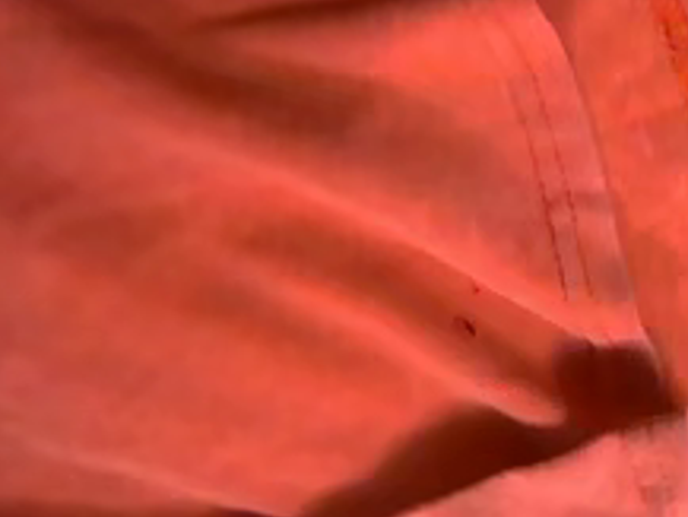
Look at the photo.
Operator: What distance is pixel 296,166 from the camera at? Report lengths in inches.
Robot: approximately 10.0 in
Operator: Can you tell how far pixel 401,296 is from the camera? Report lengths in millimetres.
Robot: approximately 253 mm
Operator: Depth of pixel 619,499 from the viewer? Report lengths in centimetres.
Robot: approximately 24.4 cm
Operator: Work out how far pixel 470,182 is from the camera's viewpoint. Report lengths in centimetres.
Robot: approximately 23.7 cm
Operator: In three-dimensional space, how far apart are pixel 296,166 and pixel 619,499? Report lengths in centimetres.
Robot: approximately 11.2 cm
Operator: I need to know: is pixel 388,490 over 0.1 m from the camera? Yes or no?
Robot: yes
